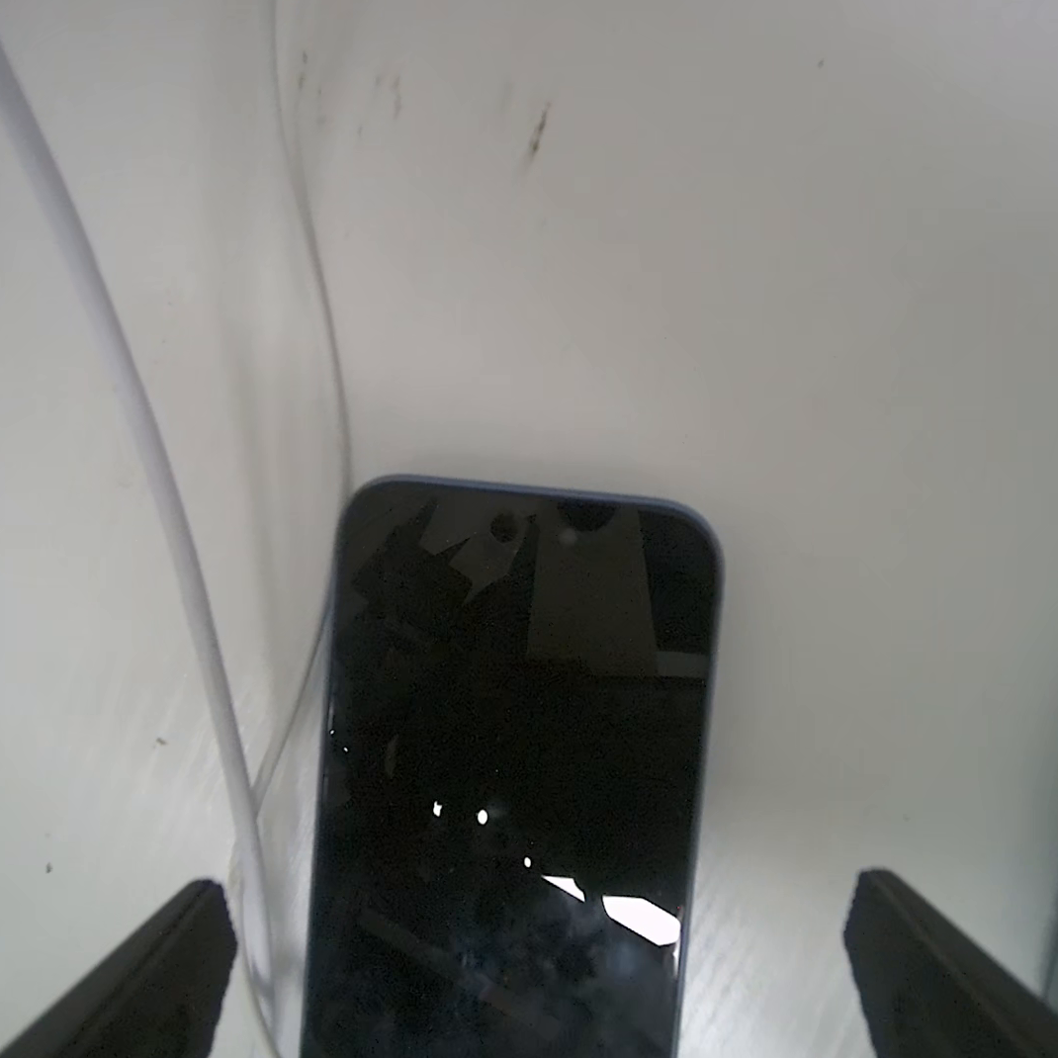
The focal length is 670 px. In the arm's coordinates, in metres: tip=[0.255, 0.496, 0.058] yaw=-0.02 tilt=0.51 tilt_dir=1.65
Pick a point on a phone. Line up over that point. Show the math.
Phone: pixel (509, 777)
Going straight down, the gripper lands at: (546, 835)
Error right in the picture ≈ -0.007 m
Error up in the picture ≈ 0.010 m
Picture right, in the arm's axes = (cos(yaw), sin(yaw)) = (cos(-0.02), sin(-0.02)) = (1.000, -0.020)
Picture up, in the arm's axes = (-sin(yaw), cos(yaw)) = (0.020, 1.000)
Move = error right × picture right + error up × picture up = -0.007 × (1.000, -0.020) + 0.010 × (0.020, 1.000) = (-0.007, 0.010) m
Target = tip + move = (0.255, 0.496) + (-0.007, 0.010) = (0.248, 0.506) m
Distance to move = √((-0.007)² + 0.010²) = 0.012 m
Lined up to begin with (within 0.02 m)? 0.012 < 0.02, so yes
